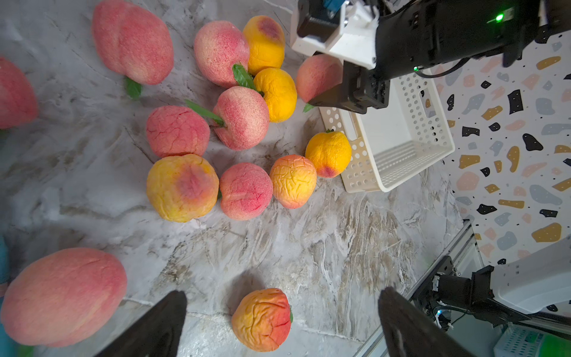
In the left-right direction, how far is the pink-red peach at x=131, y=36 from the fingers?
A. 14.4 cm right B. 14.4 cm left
B

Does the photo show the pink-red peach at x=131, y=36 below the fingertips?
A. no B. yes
A

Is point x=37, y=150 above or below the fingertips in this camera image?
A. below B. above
B

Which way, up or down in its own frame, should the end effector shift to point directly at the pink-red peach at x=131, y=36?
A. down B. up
B

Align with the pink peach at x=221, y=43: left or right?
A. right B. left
B

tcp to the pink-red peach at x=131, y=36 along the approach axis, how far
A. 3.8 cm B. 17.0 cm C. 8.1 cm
B

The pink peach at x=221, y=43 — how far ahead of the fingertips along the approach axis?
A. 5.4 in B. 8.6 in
B

